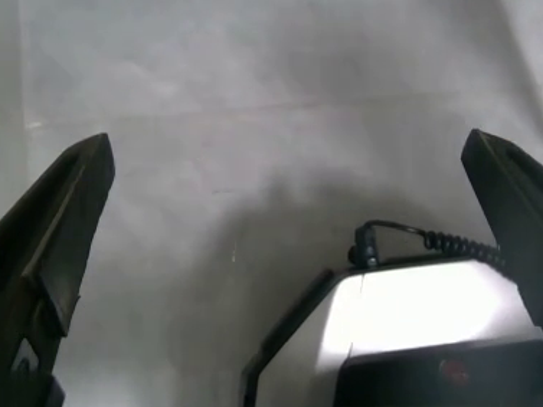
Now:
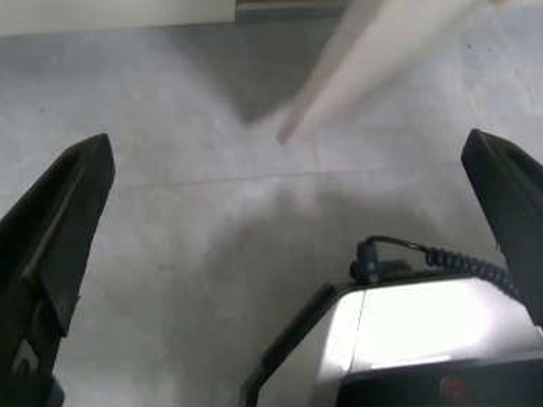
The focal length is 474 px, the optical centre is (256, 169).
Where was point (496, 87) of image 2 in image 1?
[536, 16]
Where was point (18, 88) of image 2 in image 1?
[70, 20]
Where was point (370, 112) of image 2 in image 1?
[415, 42]
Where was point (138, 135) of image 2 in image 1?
[190, 66]
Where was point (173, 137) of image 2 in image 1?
[224, 67]
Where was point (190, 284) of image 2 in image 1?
[246, 208]
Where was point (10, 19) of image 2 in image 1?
out of view
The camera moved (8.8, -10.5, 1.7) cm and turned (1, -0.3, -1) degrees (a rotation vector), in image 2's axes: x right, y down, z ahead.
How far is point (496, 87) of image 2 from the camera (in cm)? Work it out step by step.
Same point in image 1: (536, 16)
Lens distortion: small
With the camera's turn undone = (536, 16) rotated by (-1, 0.3, 1) degrees = (540, 30)
Shift in y = 30 - 87 = -57 px
Pixels from centre = 30 - 169 = -139 px
Depth = (focal length * move down - pixels from centre * move ahead) / shift = (474 * (-10.5) - (-139) * 1.7) / (-57) = (-4977 - (-236.3)) / (-57) = -4740.7 / (-57) = 83.2 cm
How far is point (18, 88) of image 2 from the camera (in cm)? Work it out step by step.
Same point in image 1: (70, 20)
Lens distortion: small
With the camera's turn undone = (70, 20) rotated by (-1, 0.3, 1) degrees = (76, 26)
Shift in y = 26 - 88 = -62 px
Pixels from centre = 26 - 169 = -143 px
Depth = (focal length * move down - pixels from centre * move ahead) / shift = (474 * (-10.5) - (-143) * 1.7) / (-62) = (-4977 - (-243.1)) / (-62) = -4733.9 / (-62) = 76.4 cm
